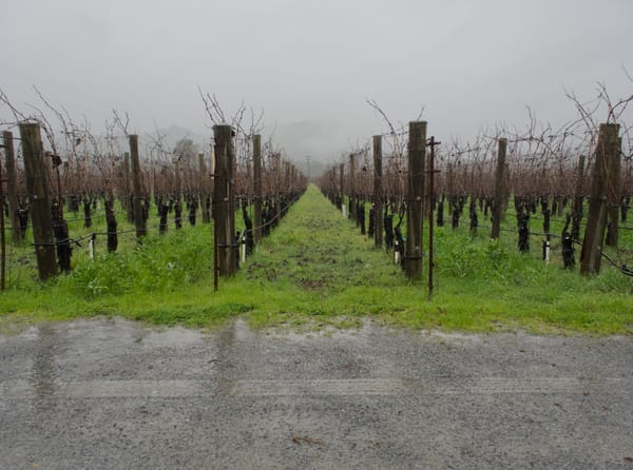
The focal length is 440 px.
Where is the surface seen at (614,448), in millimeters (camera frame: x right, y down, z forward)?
(1619, 1160, 2367)

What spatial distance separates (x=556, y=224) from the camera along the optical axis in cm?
1353

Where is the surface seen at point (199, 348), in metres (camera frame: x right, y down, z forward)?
(-1.03, 1.01, 3.87)

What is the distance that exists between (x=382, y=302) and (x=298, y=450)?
2.87 m

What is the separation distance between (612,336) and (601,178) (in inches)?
102

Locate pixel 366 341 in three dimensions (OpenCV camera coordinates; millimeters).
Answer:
(460, 982, 3998)

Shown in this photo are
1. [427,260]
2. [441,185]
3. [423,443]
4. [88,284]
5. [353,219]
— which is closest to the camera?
[423,443]

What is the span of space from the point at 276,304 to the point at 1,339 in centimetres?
269

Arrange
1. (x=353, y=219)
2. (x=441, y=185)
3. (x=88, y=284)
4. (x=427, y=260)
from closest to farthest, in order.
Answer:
(x=88, y=284) → (x=427, y=260) → (x=353, y=219) → (x=441, y=185)

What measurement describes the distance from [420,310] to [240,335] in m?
1.99

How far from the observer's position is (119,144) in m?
12.1

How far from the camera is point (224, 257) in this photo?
20.8ft

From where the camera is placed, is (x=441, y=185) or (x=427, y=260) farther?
(x=441, y=185)

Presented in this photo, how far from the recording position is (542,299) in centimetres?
521

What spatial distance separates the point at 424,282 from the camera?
6020 mm

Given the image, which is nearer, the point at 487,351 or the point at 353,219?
the point at 487,351

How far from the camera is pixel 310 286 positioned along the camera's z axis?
245 inches

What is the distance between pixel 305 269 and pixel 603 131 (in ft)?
15.5

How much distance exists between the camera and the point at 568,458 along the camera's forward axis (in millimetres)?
2287

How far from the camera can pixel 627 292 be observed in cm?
530

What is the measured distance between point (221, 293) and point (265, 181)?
11.4 meters

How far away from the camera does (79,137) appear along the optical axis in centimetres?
962
